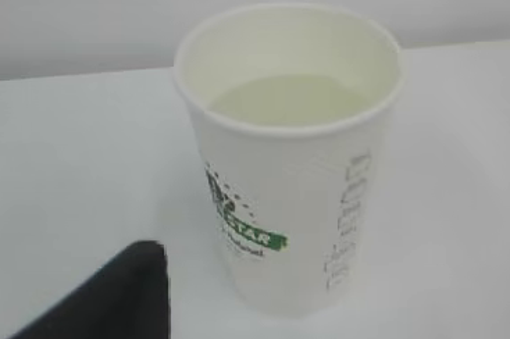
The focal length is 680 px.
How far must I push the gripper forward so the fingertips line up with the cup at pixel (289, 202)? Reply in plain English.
That'd be 12 centimetres.
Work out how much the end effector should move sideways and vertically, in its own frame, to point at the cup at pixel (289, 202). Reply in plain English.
It's 2 centimetres left and 5 centimetres down in the gripper's frame.
